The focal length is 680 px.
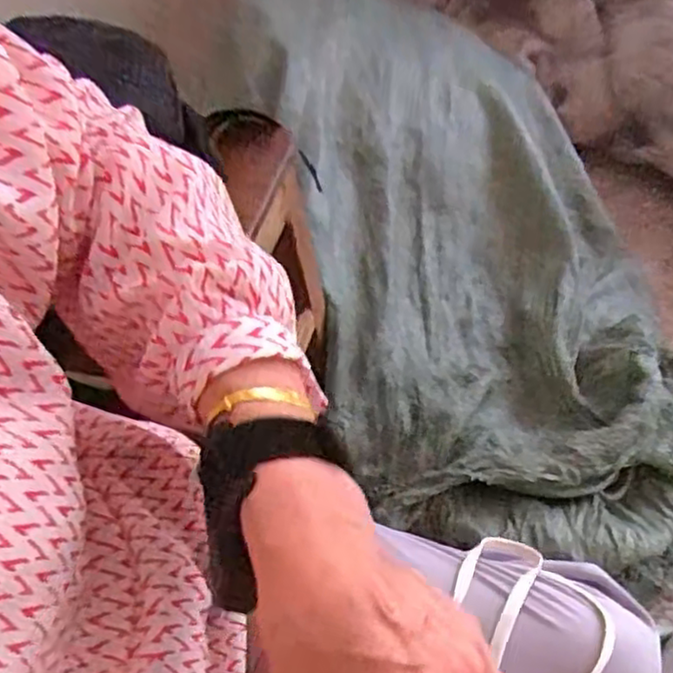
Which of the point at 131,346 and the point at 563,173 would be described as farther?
the point at 563,173

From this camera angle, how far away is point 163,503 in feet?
1.32

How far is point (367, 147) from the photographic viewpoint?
0.82 metres

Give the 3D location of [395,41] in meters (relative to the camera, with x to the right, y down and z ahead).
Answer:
(0.082, -0.324, 0.891)

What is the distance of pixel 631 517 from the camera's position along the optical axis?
76.4cm

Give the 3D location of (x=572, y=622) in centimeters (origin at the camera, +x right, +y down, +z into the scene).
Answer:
(12.7, 15.4, 33.2)

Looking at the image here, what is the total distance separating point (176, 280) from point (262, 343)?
0.140 feet

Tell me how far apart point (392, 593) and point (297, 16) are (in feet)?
2.55

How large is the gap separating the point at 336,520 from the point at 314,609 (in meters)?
0.04

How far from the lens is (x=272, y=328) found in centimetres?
33.0

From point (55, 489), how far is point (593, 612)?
0.27 metres

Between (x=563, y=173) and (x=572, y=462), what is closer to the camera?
(x=572, y=462)

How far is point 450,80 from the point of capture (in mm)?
905

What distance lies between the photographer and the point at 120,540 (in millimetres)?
350

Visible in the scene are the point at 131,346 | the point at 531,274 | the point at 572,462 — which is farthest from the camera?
the point at 531,274

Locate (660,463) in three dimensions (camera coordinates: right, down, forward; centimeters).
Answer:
(39.9, 15.1, 77.3)

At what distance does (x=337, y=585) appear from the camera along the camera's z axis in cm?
25.5

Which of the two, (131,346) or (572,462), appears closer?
(131,346)

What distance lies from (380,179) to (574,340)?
302mm

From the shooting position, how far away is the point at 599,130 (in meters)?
1.11

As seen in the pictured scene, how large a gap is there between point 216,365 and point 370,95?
64.7 centimetres

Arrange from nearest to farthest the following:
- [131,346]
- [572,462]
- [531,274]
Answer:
[131,346]
[572,462]
[531,274]

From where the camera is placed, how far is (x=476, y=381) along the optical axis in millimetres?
819
